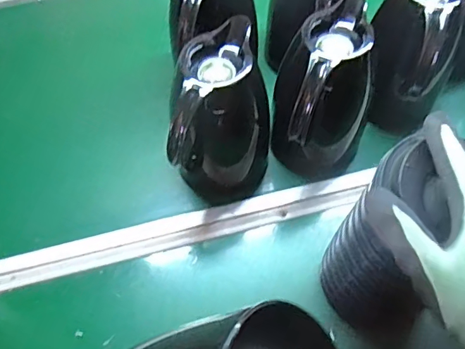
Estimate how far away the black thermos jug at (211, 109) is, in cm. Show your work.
Edge pixels: (233, 16), (221, 204)
Actual size ≈ 23.1 cm
Size in the image = sqrt((233 - 221)^2 + (204 - 16)^2) = 188 px
Focal length ≈ 460 px
Depth = focal length * actual size / size in the image = 460 * 23.1 / 188 = 56.5 cm
